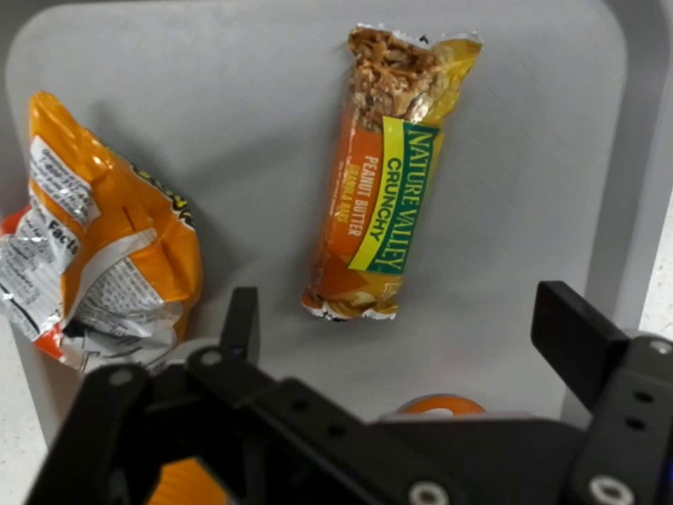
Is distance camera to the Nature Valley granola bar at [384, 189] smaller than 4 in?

No

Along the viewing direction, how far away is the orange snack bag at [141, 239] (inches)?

Roughly 7.9 in

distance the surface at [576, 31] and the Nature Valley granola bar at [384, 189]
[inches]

Roughly 4.0 in

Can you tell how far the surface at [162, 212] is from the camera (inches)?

Roughly 8.2 in

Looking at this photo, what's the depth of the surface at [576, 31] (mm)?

Roughly 215 mm

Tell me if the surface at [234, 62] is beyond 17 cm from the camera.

Yes

